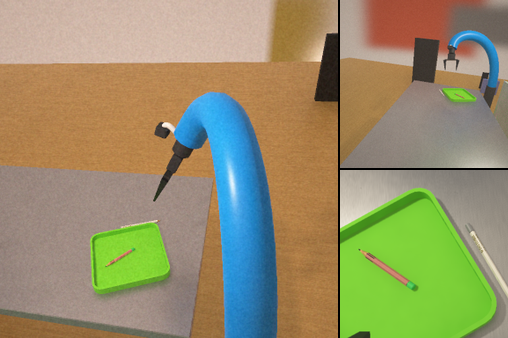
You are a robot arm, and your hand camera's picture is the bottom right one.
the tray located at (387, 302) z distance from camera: 0.351 m.
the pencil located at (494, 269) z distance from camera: 0.327 m.
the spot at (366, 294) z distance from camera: 0.361 m.
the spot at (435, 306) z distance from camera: 0.333 m.
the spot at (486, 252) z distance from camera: 0.339 m.
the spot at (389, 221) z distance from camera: 0.392 m.
